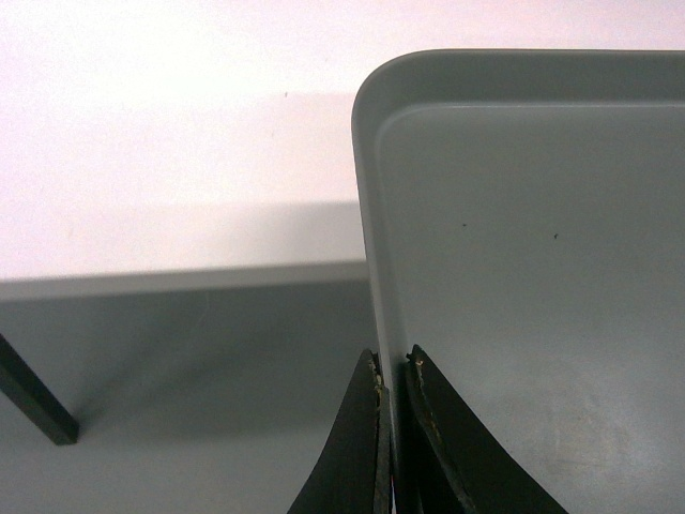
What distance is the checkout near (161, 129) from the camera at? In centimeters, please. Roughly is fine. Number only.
26
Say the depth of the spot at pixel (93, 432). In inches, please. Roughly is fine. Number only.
33
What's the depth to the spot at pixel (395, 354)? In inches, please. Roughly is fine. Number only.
4
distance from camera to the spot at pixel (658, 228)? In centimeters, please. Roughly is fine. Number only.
13
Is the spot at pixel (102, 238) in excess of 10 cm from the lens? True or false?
true
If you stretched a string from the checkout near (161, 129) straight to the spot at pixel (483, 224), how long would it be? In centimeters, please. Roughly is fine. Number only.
21
